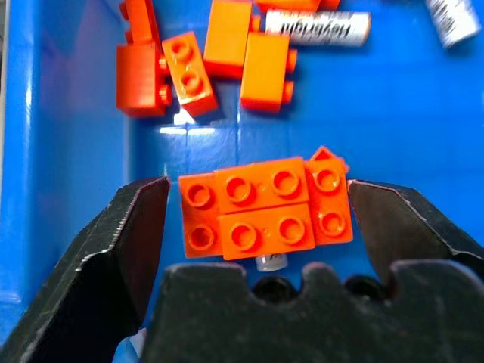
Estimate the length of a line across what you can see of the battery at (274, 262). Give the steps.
Physical size ≈ 1.4 cm
Edge pixels: (256, 265), (287, 260)
Size in the image = √((287 - 256)² + (265 - 260)²) = 31 px
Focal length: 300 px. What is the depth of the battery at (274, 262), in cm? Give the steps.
Depth = focal length · physical size / size in the image = 300 · 1.4 / 31 = 13.5 cm
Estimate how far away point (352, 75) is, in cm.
14.6
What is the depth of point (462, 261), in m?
0.06
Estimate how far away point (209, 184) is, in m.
0.11
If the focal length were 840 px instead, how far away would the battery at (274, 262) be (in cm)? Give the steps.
Depth = focal length · physical size / size in the image = 840 · 1.4 / 31 = 37.9 cm
